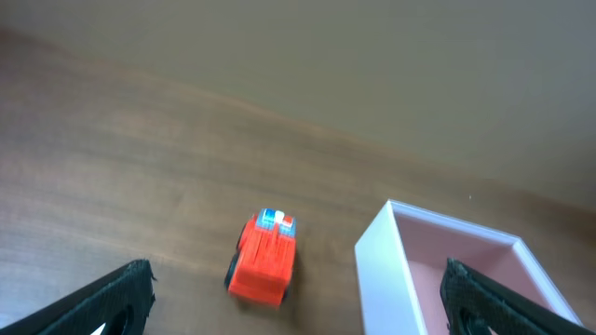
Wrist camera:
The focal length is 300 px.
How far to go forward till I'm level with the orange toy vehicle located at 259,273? Roughly 0.126 m.
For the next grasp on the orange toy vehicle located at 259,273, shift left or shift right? Left.
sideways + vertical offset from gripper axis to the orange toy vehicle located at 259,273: Left by 0.034 m; down by 0.126 m.
